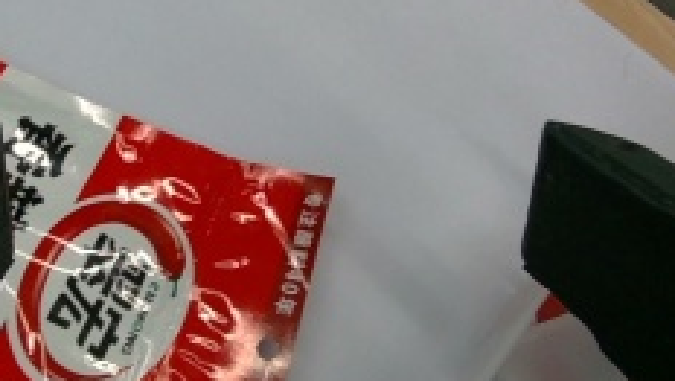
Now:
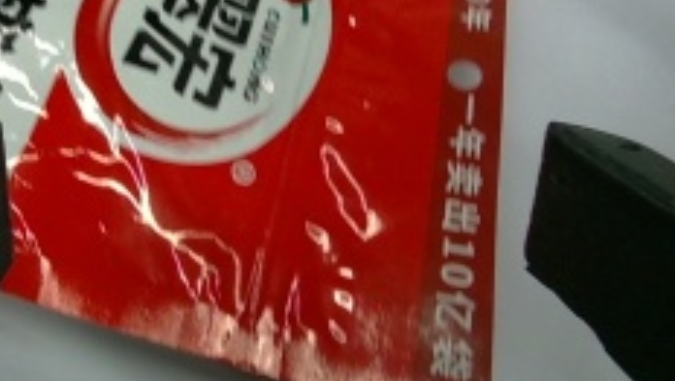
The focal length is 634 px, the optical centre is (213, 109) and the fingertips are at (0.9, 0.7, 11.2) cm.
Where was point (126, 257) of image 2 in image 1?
out of view
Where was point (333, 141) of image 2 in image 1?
out of view
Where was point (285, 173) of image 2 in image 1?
out of view
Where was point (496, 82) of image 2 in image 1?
[287, 356]
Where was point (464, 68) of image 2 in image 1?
[268, 342]
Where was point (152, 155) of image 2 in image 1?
out of view
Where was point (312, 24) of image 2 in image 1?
[178, 297]
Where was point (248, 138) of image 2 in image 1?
out of view
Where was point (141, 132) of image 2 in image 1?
[49, 374]
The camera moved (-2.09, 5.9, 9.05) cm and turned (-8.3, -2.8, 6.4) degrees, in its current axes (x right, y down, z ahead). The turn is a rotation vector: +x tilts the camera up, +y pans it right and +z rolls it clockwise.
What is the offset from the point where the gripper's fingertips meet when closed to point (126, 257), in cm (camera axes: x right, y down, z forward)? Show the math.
Same point in image 1: out of view, so can't triangulate
Depth ≈ 13.0 cm
Right of the camera = (x − centre x) × depth / focal length = (126 − 213) × 13.0 / 634 = -1.8 cm
Down from the camera = (y − centre y) × depth / focal length = (257 − 109) × 13.0 / 634 = 3.0 cm
Offset = (right, down, depth) − fingertips = (-1.8, 3.0, 13.0) − (0.9, 0.7, 11.2) = (-2.7, 2.3, 1.8) cm
Would closing now pinch that exact spot? no
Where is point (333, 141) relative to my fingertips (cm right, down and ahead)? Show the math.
Same point in image 1: out of view, so can't triangulate
Depth ≈ 14.5 cm
Right of the camera = (x − centre x) × depth / focal length = (333 − 213) × 14.5 / 634 = 2.7 cm
Down from the camera = (y − centre y) × depth / focal length = (141 − 109) × 14.5 / 634 = 0.7 cm
Offset = (right, down, depth) − fingertips = (2.7, 0.7, 14.5) − (0.9, 0.7, 11.2) = (1.8, 0.0, 3.3) cm
Would closing now pinch that exact spot? no
